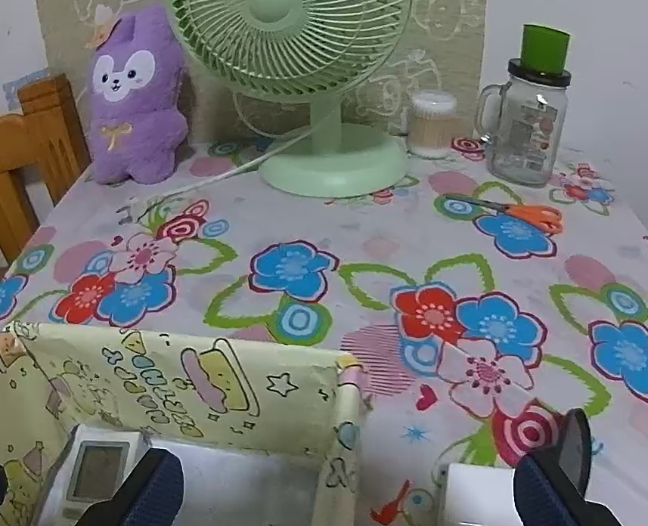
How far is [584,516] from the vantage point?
2.87 inches

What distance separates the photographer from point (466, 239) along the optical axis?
42.9cm

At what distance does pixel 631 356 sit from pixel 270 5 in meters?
0.401

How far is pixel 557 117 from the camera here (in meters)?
0.464

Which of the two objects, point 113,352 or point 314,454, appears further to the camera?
point 314,454

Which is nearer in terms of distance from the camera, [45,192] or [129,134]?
[129,134]

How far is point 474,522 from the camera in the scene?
19.9 centimetres

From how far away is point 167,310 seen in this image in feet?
1.211

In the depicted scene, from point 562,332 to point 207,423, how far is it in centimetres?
27.0

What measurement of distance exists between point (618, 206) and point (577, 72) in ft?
0.712

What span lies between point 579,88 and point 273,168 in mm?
452

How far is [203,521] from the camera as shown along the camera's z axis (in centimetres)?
22.0

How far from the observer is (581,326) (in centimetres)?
33.4

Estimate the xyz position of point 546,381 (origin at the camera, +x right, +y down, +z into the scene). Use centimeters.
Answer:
(15.6, 8.0, 29.4)

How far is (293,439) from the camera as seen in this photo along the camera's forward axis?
9.03 inches

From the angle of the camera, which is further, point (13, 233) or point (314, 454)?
point (13, 233)

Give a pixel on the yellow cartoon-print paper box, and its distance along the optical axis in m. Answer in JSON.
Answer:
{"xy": [344, 478], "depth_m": 0.152}

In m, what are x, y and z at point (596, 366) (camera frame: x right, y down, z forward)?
(0.205, 0.072, 0.300)
